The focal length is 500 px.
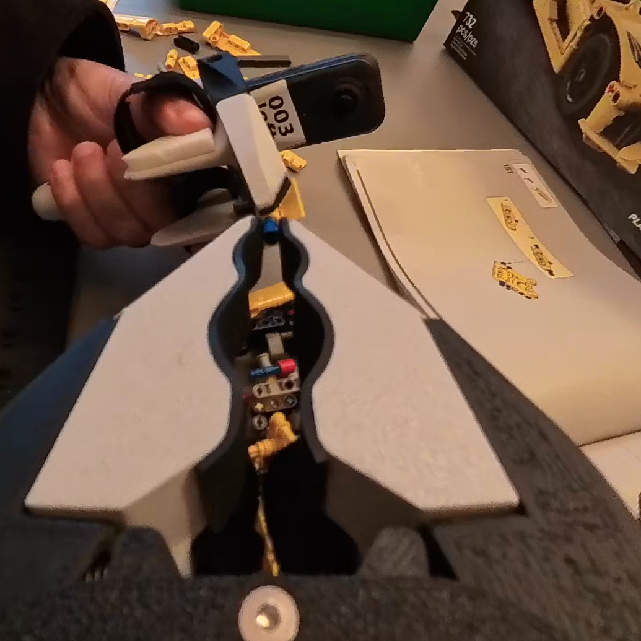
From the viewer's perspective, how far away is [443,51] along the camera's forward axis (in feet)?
1.813

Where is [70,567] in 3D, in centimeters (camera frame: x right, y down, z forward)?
(-2.9, 2.8, 5.8)

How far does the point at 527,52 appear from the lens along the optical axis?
47.2cm

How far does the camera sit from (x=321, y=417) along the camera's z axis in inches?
3.07

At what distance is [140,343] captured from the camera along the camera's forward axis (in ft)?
0.290

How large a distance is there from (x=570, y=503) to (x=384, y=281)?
28.7 cm

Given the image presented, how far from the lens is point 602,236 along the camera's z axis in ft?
1.465

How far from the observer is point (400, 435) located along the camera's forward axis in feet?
0.249

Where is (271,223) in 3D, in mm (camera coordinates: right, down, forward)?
(-14, -28, 140)

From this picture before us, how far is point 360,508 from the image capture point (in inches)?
2.83

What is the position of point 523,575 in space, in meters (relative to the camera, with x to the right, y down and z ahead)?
(0.023, 0.028, 0.062)

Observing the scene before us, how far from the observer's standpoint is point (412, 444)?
0.075 meters

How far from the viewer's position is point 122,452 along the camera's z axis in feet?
0.231
